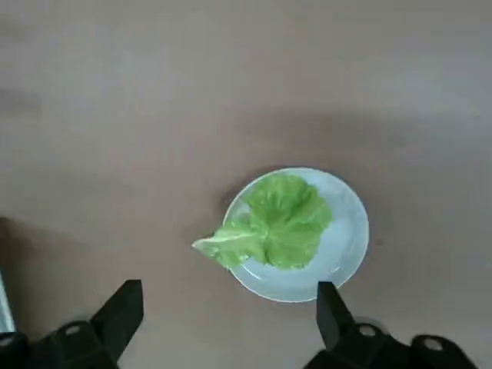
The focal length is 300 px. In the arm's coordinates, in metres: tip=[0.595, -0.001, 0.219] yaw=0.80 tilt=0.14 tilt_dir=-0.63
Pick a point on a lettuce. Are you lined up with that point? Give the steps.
Lettuce: pixel (280, 223)
Where the gripper would land: (239, 185)
Offset right in the image ≈ 0.049 m
Offset up in the image ≈ -0.045 m
Image right, in the arm's axes = (cos(yaw), sin(yaw)) = (cos(0.80), sin(0.80)) = (0.697, 0.717)
Image up, in the arm's axes = (-sin(yaw), cos(yaw)) = (-0.717, 0.697)
Move = offset right × image right + offset up × image up = 0.049 × (0.697, 0.717) + (-0.045) × (-0.717, 0.697) = (0.066, 0.004) m
Target = tip + move = (0.595, -0.001) + (0.066, 0.004) = (0.661, 0.003) m
Length of the move = √(0.066² + 0.004²) = 0.066 m
Lined up (within 0.02 m)? 0.066 ≥ 0.02, so no
